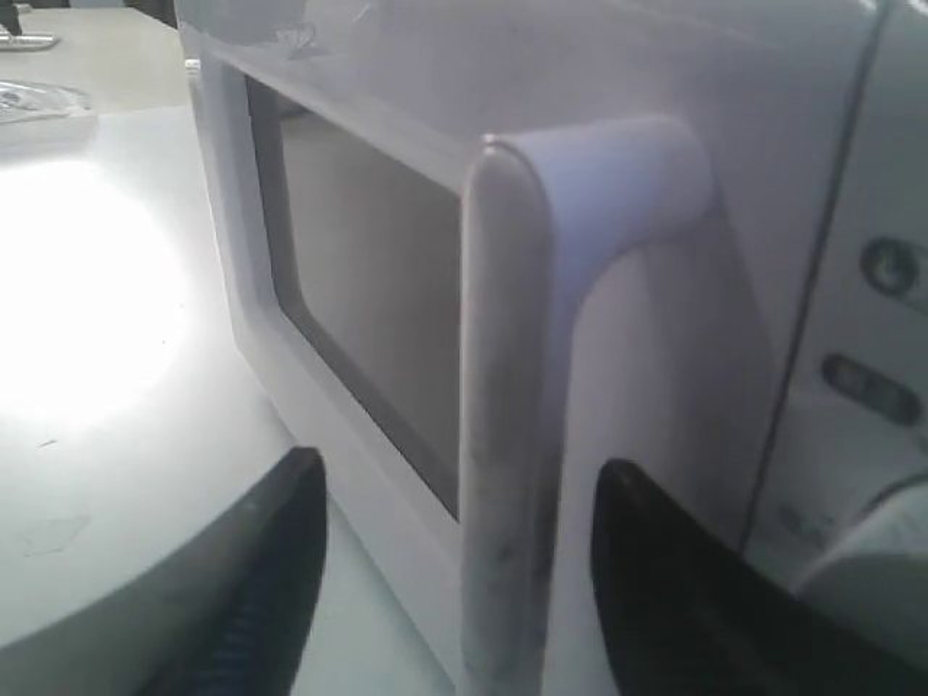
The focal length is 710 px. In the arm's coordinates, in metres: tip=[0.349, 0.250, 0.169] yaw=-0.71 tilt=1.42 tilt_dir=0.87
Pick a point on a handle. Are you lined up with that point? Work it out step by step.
Handle: pixel (508, 437)
Spot straight below the gripper: (458, 509)
Offset right in the picture ~ 0.008 m
Offset up in the picture ~ -0.003 m
Picture right, in the arm's axes = (cos(yaw), sin(yaw)) = (cos(-0.71), sin(-0.71)) = (0.758, -0.652)
Picture up, in the arm's axes = (-sin(yaw), cos(yaw)) = (0.652, 0.758)
Move = offset right * picture right + offset up * picture up = 0.008 * (0.758, -0.652) + (-0.003) * (0.652, 0.758) = (0.004, -0.007) m
Target = tip + move = (0.349, 0.250) + (0.004, -0.007) = (0.353, 0.243) m
Length of the move = sqrt(0.004**2 + (-0.007)**2) = 0.008 m
Lined up (within 0.02 m)? 0.008 < 0.02, so yes
